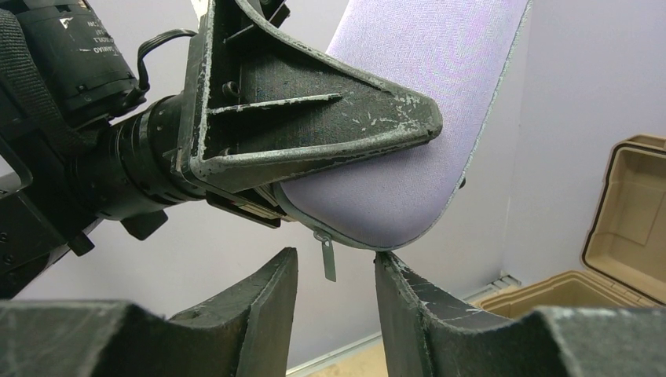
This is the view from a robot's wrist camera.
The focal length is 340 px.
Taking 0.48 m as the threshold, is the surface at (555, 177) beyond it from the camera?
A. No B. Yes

B.

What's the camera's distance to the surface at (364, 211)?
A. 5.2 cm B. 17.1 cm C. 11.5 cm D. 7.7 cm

C.

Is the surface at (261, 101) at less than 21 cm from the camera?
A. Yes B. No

A.

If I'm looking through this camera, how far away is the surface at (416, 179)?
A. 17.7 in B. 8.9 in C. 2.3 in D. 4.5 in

D.

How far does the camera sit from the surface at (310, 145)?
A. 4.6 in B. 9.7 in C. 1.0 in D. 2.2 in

A.

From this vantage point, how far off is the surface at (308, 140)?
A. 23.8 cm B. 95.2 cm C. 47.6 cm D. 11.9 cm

D.

